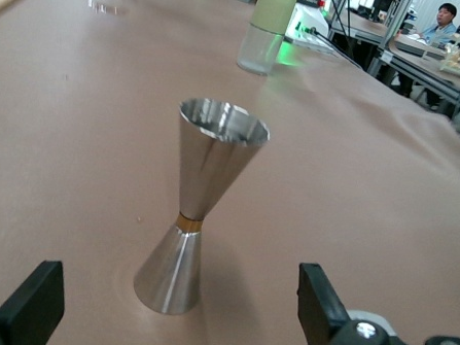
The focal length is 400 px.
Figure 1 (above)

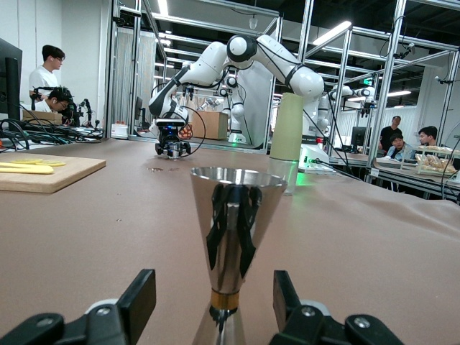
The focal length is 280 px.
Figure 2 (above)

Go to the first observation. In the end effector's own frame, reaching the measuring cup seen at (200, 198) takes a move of 6 mm right, 14 mm up and 57 mm forward.
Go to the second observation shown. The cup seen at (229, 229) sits 61 mm from the gripper's fingertips.
